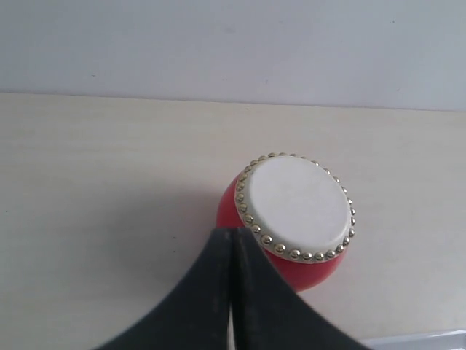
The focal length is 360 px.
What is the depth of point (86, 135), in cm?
48.3
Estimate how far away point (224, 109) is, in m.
0.580
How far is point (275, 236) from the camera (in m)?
0.323
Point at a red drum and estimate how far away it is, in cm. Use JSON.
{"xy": [296, 209], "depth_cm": 34.5}
